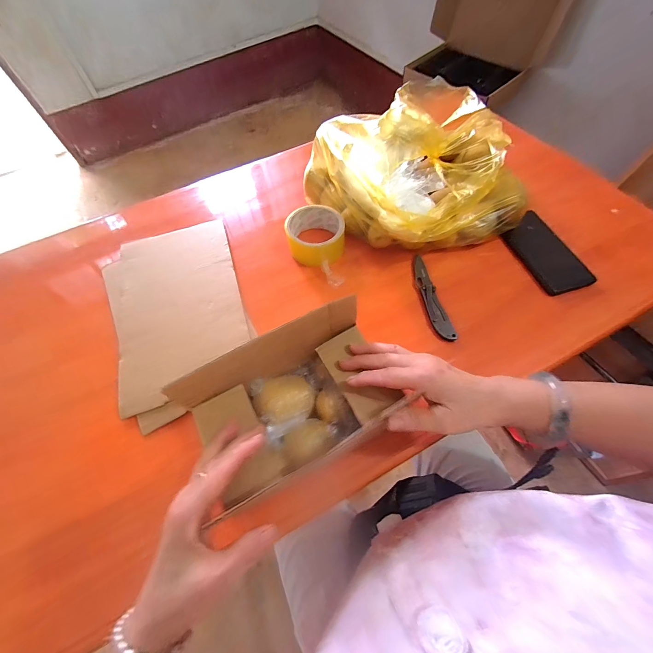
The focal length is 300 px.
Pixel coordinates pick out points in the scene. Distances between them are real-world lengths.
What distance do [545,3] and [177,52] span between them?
1.885m

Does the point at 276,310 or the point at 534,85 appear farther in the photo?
the point at 534,85

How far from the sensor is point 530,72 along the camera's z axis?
1155 millimetres

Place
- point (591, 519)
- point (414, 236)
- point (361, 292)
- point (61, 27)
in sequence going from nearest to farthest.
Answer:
point (591, 519), point (414, 236), point (361, 292), point (61, 27)

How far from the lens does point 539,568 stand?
0.202 metres

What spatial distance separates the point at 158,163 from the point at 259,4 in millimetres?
1124

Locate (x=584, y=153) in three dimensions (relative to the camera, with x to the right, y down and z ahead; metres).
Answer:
(0.939, -0.632, 1.086)

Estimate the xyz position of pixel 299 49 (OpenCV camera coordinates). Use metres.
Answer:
(-0.182, -1.836, 1.979)

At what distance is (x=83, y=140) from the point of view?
68.31 inches

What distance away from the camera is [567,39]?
1002 millimetres

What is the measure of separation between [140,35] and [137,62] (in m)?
0.127

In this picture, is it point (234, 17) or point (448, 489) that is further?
point (234, 17)

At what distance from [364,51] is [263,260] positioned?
2.070 metres

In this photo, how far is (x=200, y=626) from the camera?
0.773m

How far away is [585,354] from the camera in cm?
82.4

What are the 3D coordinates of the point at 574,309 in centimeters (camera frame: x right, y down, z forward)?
(35.4, -2.5, 42.7)

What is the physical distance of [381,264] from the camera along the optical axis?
0.484 m

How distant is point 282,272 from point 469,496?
386 millimetres

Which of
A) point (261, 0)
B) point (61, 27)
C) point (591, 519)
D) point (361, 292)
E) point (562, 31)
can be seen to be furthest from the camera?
point (261, 0)

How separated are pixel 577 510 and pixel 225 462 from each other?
27.1 centimetres

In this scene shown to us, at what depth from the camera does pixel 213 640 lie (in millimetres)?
774

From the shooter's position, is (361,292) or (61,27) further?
(61,27)

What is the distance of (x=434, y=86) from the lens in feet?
1.747
